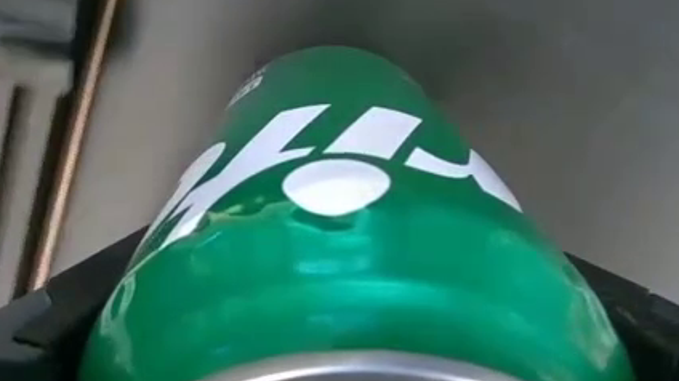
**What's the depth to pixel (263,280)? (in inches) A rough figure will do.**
Depth: 2 in.

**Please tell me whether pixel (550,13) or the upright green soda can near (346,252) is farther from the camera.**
Probably pixel (550,13).

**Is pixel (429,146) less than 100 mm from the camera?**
yes

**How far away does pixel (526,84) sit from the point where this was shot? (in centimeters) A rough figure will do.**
Maybe 15 cm.

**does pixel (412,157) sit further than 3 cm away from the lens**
yes

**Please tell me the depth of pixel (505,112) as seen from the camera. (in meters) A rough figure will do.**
Pixel (505,112) sits about 0.15 m away.

